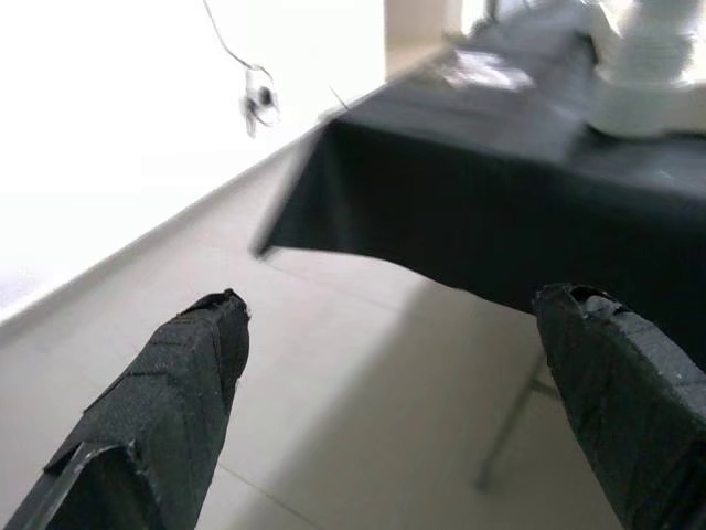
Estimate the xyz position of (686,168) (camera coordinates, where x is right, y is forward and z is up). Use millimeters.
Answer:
(204, 272, 57)

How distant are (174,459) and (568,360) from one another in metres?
0.073

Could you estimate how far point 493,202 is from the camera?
0.296 metres

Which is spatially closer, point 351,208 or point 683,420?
point 683,420

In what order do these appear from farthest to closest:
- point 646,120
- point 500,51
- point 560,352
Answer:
1. point 500,51
2. point 646,120
3. point 560,352

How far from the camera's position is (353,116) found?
36.4 centimetres

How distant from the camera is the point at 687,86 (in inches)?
10.39

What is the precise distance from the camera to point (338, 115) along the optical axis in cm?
36.6

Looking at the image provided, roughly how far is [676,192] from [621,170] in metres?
0.034

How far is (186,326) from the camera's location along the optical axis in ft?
0.272

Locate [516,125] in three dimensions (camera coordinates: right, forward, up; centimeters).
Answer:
(12.5, 34.1, 10.4)

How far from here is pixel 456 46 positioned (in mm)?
530

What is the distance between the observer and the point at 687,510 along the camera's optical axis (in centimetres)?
6.3

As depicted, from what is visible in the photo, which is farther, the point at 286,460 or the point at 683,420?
the point at 286,460

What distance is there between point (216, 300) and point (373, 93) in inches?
14.12

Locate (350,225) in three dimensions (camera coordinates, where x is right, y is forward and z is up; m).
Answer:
(-0.003, 0.379, 0.030)

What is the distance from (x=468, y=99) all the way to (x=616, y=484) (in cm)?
36.5

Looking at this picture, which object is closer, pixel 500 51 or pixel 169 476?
pixel 169 476

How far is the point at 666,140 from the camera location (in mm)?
300

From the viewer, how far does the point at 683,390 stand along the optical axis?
0.206 ft

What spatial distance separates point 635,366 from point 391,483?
86.0 cm

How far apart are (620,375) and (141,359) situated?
0.078 m

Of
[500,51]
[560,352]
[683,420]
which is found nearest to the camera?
[683,420]
